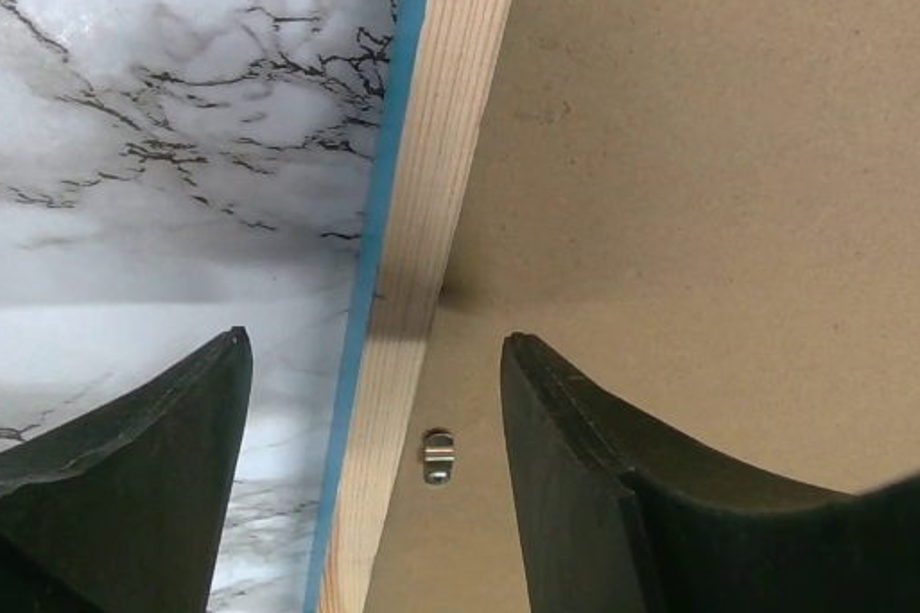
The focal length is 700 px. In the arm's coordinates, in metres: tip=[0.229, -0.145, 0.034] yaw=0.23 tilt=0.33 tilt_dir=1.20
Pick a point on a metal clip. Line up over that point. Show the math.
Metal clip: pixel (438, 441)
Going straight down, the gripper lands at: (374, 330)
Gap right in the image ≈ 0.018 m
Gap up in the image ≈ -0.052 m
Image right, in the arm's axes = (cos(yaw), sin(yaw)) = (cos(0.23), sin(0.23)) = (0.974, 0.228)
Image up, in the arm's axes = (-sin(yaw), cos(yaw)) = (-0.228, 0.974)
Move = gap right × image right + gap up × image up = 0.018 × (0.974, 0.228) + (-0.052) × (-0.228, 0.974) = (0.029, -0.047) m
New position = tip + move = (0.229, -0.145) + (0.029, -0.047) = (0.258, -0.192) m
Length of the move = √(0.029² + (-0.047)²) = 0.055 m
Lined up already (within 0.02 m)? 0.055 ≥ 0.02, so no
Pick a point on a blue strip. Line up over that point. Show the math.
Blue strip: pixel (402, 56)
Going straight down, the gripper lands at: (374, 330)
Gap right in the image ≈ 0.008 m
Gap up in the image ≈ 0.058 m
Image right, in the arm's axes = (cos(yaw), sin(yaw)) = (cos(0.23), sin(0.23)) = (0.974, 0.228)
Image up, in the arm's axes = (-sin(yaw), cos(yaw)) = (-0.228, 0.974)
Move = gap right × image right + gap up × image up = 0.008 × (0.974, 0.228) + 0.058 × (-0.228, 0.974) = (-0.005, 0.058) m
New position = tip + move = (0.229, -0.145) + (-0.005, 0.058) = (0.224, -0.087) m
Length of the move = √((-0.005)² + 0.058²) = 0.058 m
Lined up already (within 0.02 m)? 0.058 ≥ 0.02, so no
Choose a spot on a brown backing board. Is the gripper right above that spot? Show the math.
Brown backing board: pixel (721, 199)
Going straight down, the gripper lands at: (374, 330)
Gap right in the image ≈ 0.085 m
Gap up in the image ≈ 0.017 m
Image right, in the arm's axes = (cos(yaw), sin(yaw)) = (cos(0.23), sin(0.23)) = (0.974, 0.228)
Image up, in the arm's axes = (-sin(yaw), cos(yaw)) = (-0.228, 0.974)
Move = gap right × image right + gap up × image up = 0.085 × (0.974, 0.228) + 0.017 × (-0.228, 0.974) = (0.079, 0.036) m
New position = tip + move = (0.229, -0.145) + (0.079, 0.036) = (0.308, -0.109) m
Length of the move = √(0.079² + 0.036²) = 0.087 m
Lined up (within 0.02 m)? 0.087 ≥ 0.02, so no
